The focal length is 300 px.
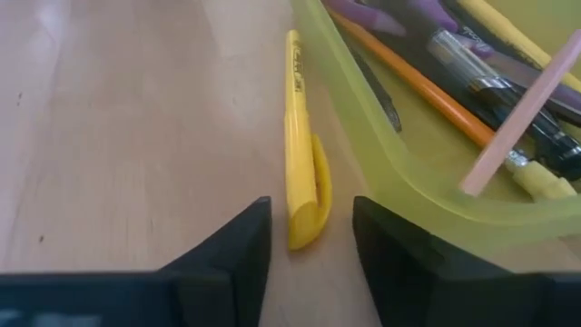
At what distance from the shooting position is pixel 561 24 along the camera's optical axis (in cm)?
17.9

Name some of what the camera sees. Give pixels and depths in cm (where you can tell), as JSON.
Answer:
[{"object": "yellow pen", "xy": [301, 144], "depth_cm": 11.4}, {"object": "box", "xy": [398, 173]}]

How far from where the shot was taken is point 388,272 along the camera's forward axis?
7.7cm

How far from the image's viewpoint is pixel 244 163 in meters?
0.118

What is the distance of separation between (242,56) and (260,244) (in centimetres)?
11.5

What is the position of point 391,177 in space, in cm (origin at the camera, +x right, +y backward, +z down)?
(3.9, -11.1, 0.6)

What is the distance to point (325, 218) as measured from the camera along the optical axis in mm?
103

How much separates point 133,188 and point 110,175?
0.040 feet

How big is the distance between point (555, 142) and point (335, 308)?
4.59 inches

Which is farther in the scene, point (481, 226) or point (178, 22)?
point (178, 22)

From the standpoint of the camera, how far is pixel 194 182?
111 millimetres

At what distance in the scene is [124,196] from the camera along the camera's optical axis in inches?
4.14

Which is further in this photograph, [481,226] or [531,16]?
[531,16]

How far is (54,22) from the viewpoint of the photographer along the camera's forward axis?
0.177 metres

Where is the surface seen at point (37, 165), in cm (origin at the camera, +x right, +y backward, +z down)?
(-9.9, -11.3, 0.1)

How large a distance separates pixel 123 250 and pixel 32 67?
12.6 centimetres

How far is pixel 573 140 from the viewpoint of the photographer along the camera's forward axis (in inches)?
4.75

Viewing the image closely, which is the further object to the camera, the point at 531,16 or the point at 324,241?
the point at 531,16
